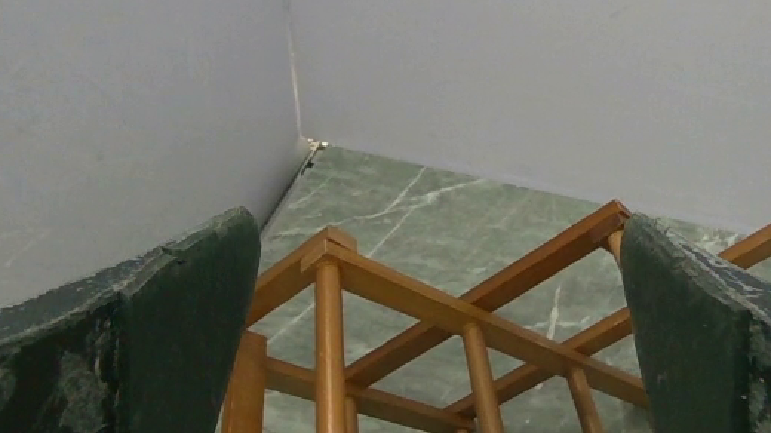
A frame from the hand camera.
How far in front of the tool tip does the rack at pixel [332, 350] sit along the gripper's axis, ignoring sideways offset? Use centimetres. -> 2.8 cm.
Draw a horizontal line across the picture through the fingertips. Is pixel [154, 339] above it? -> No.
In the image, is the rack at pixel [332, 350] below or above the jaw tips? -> Below.
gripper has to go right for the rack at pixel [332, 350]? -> No.
